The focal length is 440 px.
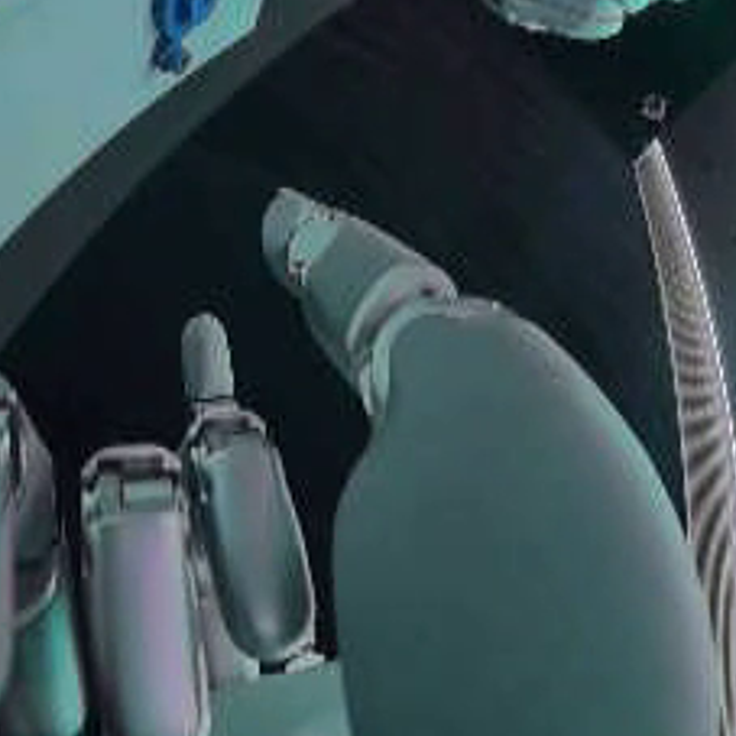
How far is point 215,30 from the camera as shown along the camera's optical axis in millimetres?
315

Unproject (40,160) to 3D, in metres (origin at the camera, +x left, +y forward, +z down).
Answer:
(0.180, 0.193, -0.098)

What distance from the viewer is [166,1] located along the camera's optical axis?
214mm

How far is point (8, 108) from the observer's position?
0.485 feet

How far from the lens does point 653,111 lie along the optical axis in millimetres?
2326

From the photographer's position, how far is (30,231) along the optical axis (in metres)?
0.224

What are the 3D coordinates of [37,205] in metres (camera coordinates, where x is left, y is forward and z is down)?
(0.200, 0.215, -0.085)

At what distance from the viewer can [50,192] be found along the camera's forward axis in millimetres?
222

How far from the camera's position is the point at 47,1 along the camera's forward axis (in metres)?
0.136

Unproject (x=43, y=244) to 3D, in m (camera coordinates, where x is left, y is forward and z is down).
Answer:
(0.220, 0.246, -0.073)

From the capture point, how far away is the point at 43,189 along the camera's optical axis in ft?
0.685

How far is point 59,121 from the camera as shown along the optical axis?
0.633 feet

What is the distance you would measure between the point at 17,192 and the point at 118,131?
103mm

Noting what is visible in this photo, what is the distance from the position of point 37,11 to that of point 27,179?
0.272ft
